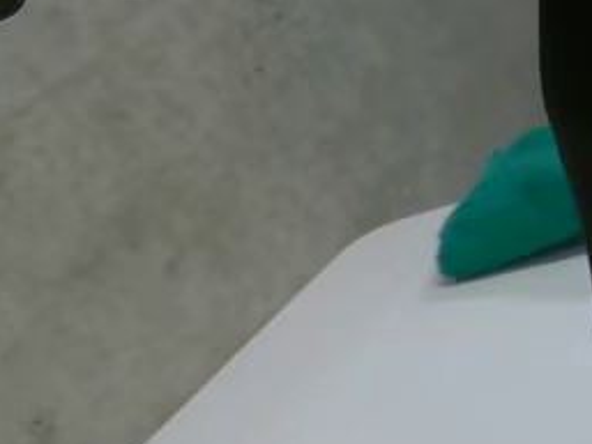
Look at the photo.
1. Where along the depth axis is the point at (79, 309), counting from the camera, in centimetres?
Approximately 76.5 centimeters.
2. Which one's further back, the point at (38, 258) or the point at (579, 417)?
The point at (38, 258).
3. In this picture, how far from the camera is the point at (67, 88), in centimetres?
Approximately 81.1 centimeters.
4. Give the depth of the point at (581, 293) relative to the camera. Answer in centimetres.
Approximately 59.2 centimeters.
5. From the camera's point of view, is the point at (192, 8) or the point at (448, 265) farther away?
The point at (192, 8).
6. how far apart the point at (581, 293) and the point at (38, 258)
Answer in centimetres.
Approximately 42.4 centimeters.
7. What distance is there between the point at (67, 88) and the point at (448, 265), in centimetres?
Approximately 36.8 centimeters.
